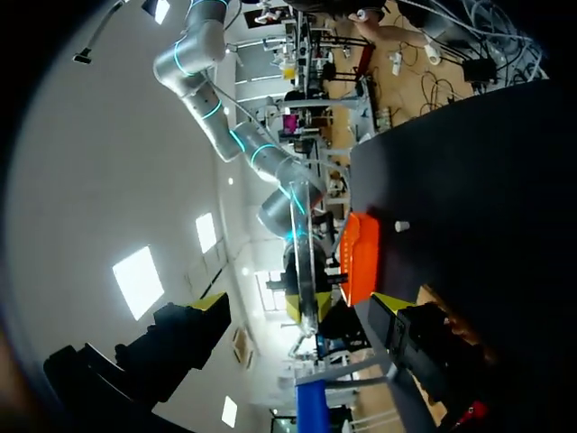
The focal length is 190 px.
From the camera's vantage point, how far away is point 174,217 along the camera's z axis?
2.23 metres

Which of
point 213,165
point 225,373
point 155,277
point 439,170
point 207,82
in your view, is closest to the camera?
point 439,170

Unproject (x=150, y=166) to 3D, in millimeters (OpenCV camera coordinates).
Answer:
(-1762, -711, 1698)

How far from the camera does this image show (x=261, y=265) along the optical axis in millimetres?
5788

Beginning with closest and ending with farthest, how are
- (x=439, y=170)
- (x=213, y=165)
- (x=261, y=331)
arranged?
(x=439, y=170)
(x=213, y=165)
(x=261, y=331)

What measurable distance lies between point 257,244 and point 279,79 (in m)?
5.07

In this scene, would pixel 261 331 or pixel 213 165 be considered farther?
pixel 261 331

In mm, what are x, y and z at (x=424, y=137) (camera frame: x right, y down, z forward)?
(221, -155, 256)

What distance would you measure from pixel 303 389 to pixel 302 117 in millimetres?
4872

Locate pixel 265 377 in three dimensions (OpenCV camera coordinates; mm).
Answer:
(-841, 3923, 3768)

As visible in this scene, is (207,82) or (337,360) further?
(337,360)

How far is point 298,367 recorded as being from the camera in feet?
13.05

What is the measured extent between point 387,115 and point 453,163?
5.867 feet

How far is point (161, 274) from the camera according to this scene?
5.939 feet

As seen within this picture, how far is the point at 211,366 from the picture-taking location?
2275 millimetres

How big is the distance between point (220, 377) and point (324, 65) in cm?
628.0

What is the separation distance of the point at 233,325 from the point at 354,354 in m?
2.72

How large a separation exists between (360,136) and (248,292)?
4506mm

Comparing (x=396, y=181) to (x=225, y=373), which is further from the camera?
(x=225, y=373)

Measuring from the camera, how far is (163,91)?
164.6cm

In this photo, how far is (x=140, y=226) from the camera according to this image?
1536 mm

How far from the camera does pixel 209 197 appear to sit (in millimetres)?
3416

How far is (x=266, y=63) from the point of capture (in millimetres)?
4191
